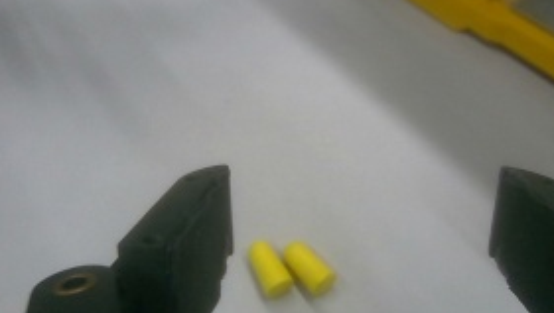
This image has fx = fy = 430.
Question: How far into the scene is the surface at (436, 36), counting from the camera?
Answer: Around 27.3 cm.

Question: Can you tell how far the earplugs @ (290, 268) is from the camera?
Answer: Around 18.4 cm.

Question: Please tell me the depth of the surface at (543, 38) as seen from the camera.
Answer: Around 23.1 cm.

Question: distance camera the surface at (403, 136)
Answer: Around 22.4 cm.

